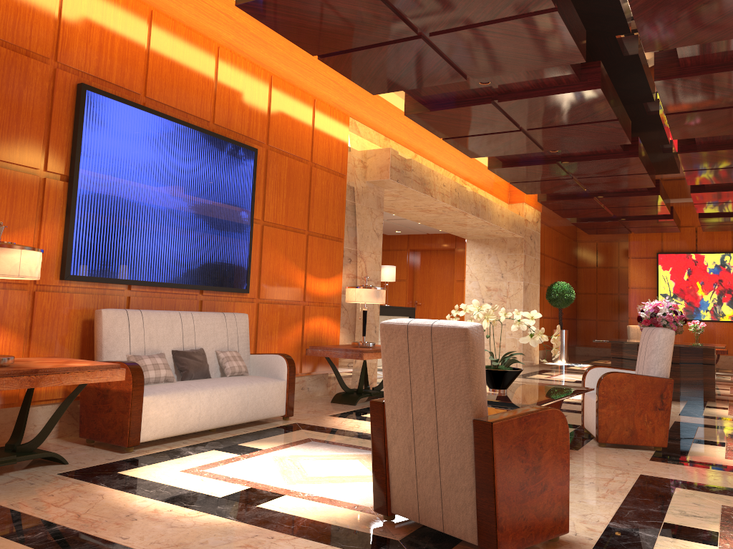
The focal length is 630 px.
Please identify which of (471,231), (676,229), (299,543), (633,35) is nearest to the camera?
(299,543)

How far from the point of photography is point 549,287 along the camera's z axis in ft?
50.3

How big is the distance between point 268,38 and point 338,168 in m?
1.79

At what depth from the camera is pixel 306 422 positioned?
5594 mm

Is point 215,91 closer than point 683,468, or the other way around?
point 683,468

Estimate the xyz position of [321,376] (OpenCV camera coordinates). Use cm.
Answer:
(-53, 150, 748)

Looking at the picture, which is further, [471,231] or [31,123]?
[471,231]

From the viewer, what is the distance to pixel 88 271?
15.4ft

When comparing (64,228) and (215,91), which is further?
(215,91)

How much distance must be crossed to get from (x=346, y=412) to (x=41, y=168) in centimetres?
353

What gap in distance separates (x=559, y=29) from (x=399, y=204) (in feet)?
17.4

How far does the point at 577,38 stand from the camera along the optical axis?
5.32 metres

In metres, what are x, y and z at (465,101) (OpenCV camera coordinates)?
(1.09, -1.62, 6.96)

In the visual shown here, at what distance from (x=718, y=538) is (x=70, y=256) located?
429 cm

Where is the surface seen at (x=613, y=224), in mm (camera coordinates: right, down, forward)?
(5769, -569, 14796)

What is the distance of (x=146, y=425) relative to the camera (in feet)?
14.0

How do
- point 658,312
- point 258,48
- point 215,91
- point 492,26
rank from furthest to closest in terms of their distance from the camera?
point 658,312, point 258,48, point 215,91, point 492,26

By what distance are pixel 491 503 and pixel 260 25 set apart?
5.49m

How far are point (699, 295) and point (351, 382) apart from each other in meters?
11.6

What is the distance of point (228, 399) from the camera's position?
4.95 metres

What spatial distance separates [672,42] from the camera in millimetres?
5168

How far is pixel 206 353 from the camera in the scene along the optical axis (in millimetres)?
5337

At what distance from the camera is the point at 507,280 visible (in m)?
13.6
